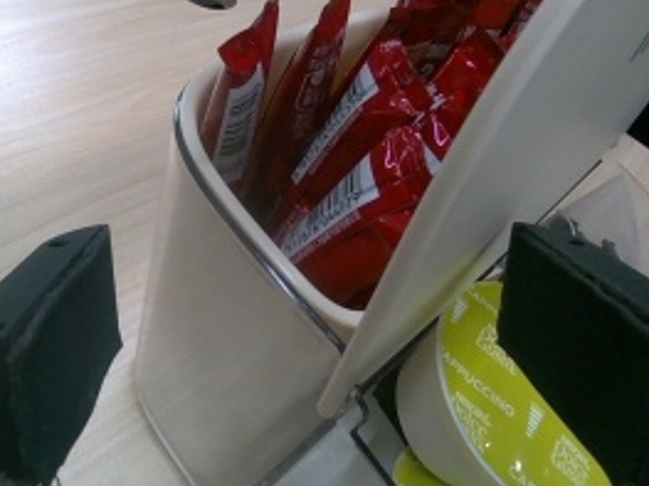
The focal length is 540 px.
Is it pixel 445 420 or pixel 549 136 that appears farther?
pixel 445 420

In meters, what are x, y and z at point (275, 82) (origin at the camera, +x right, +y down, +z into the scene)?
(-0.013, -0.041, 0.135)

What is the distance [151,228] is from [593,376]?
0.217 metres

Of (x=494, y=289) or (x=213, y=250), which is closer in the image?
(x=213, y=250)

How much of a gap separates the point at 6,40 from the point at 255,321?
11.32 inches

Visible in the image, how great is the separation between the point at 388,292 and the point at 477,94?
0.332 ft

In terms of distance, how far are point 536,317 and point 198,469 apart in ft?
0.456

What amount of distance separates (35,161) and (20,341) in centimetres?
22.7

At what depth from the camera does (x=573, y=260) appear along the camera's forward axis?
0.082 meters

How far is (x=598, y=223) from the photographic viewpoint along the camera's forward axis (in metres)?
0.203

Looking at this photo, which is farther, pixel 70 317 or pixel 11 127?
pixel 11 127

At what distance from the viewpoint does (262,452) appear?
0.138 m

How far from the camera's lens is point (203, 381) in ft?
0.482

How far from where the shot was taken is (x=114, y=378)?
0.207m

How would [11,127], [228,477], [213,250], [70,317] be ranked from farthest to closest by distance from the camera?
[11,127] → [228,477] → [213,250] → [70,317]

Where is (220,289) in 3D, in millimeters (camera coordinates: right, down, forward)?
(-23, 10, 117)

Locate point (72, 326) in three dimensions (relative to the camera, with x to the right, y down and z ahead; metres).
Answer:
(-0.036, 0.012, 0.073)

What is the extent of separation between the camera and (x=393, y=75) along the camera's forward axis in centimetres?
12.3

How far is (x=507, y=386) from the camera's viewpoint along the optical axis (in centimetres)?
12.7

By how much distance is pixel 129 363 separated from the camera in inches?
8.39

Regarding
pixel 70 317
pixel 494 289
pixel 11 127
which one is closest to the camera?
pixel 70 317

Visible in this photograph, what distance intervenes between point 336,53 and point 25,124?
0.684 ft

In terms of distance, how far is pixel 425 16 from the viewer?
0.144 m
